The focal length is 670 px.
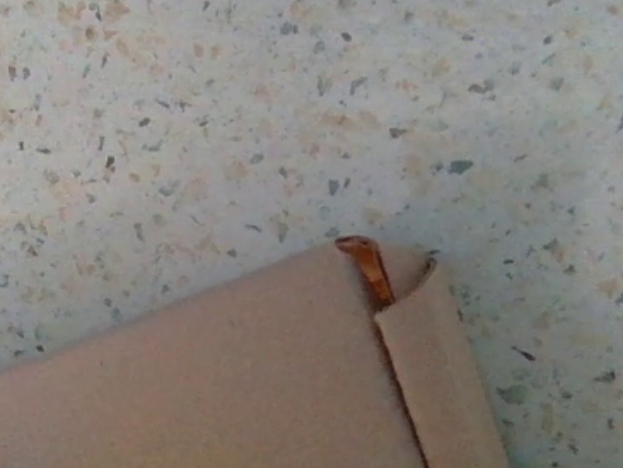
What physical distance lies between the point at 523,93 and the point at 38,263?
9.7 centimetres

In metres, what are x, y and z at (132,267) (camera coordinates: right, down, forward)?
(-0.035, 0.007, 0.129)

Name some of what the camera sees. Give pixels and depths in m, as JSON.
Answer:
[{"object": "narrow folded strip", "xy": [449, 434], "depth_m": 0.085}]

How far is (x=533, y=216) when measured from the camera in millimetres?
112

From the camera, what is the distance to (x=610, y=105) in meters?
0.108

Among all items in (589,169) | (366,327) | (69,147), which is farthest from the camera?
(69,147)

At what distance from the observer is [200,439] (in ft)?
0.291

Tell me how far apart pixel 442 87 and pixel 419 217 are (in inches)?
0.85

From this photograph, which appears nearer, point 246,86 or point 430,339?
point 430,339

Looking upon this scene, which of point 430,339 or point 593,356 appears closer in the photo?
point 430,339

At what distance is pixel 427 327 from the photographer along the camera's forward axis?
0.087 meters

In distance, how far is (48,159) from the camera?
0.431 ft

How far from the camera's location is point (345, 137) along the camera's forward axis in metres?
0.118

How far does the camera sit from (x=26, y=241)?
0.134 meters

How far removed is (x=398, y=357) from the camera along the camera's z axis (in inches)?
3.35

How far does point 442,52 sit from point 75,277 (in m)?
0.081

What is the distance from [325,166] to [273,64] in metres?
0.020

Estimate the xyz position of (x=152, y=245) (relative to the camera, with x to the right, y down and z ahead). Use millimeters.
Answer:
(-31, 2, 127)
